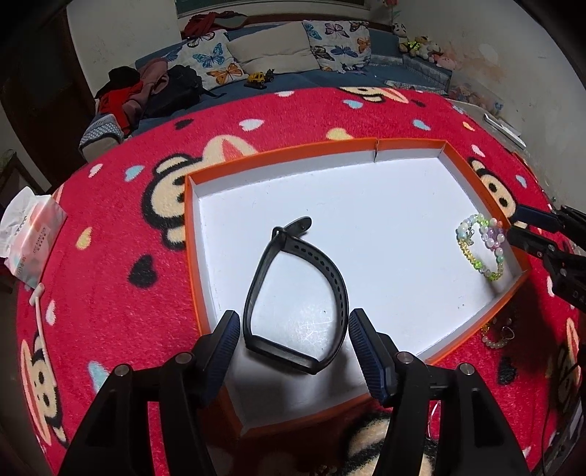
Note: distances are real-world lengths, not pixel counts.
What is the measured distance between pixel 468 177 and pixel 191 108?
1265 mm

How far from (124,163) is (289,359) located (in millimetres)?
328

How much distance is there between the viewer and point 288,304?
0.151m

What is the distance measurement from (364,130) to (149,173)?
273 mm

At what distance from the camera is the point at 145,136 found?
26.4 centimetres

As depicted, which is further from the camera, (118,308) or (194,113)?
(194,113)

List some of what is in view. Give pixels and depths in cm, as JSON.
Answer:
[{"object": "orange tray", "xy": [190, 234], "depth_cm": 14.3}]

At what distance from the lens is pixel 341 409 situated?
9.7 cm

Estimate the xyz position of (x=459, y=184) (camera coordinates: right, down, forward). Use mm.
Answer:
(210, -89, 217)

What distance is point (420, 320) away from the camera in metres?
0.146

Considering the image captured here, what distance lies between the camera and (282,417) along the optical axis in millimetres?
116

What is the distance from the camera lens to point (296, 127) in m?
0.248

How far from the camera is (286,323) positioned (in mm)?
145

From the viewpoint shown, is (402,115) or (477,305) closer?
(477,305)

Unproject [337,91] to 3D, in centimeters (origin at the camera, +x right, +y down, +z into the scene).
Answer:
(7.6, -28.1, 31.0)

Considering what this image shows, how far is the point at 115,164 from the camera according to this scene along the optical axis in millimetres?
236

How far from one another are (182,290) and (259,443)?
0.124m

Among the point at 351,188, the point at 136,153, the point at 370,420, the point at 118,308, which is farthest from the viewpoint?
the point at 136,153
